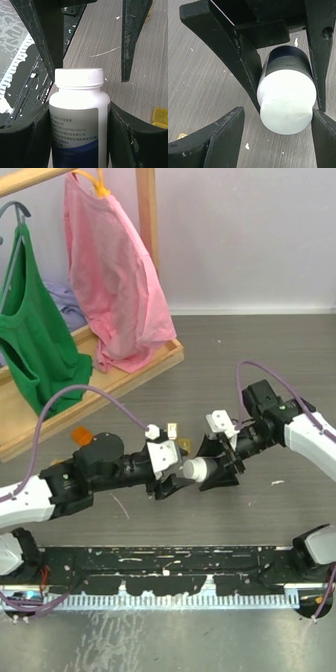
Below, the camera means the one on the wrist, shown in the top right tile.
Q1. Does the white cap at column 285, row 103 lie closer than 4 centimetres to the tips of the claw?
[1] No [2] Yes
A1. [2]

